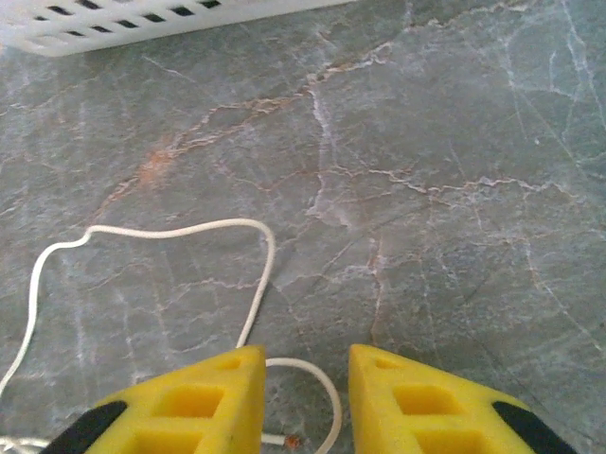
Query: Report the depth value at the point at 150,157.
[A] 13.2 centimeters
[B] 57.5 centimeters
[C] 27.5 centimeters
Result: [A]
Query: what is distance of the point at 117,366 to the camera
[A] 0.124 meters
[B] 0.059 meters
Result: [A]
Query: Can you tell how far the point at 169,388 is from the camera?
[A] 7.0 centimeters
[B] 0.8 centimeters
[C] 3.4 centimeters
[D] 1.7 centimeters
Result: [A]
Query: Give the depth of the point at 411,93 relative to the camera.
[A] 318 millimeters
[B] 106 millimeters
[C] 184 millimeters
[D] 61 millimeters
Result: [B]
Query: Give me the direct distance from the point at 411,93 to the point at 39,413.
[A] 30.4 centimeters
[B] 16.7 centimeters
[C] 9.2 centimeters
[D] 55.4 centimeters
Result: [B]
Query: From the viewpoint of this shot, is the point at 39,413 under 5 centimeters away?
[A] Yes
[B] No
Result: [B]
